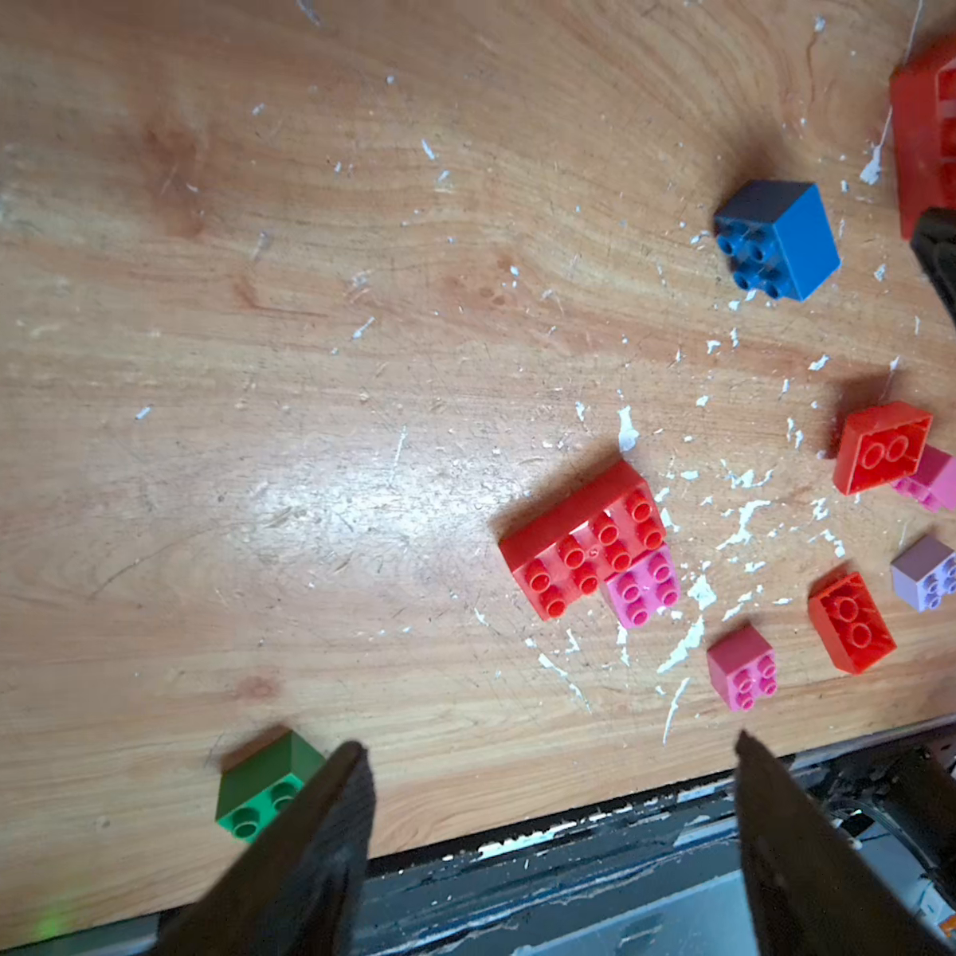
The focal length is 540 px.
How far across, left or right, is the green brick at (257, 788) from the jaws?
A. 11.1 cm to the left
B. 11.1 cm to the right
A.
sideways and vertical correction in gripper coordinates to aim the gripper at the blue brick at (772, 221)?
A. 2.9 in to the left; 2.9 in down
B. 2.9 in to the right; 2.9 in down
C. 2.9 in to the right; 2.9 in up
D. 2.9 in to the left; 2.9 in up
C.
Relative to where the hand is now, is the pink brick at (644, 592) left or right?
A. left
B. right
B.
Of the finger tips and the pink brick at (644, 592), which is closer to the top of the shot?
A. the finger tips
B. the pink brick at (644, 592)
B.
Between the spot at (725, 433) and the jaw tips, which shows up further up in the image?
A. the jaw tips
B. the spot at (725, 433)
B.
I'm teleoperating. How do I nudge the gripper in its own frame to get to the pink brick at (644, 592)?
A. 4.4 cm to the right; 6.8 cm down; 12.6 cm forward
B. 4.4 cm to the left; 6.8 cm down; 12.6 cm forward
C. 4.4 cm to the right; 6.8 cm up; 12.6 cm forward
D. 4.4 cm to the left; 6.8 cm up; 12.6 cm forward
A.
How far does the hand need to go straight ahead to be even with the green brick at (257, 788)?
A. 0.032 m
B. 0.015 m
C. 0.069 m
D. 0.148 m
C.
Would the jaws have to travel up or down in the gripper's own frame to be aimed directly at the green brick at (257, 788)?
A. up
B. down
B.
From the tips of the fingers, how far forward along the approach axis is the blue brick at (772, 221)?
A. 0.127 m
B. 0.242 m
A.
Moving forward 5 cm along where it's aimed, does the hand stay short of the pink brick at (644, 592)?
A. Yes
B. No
A.
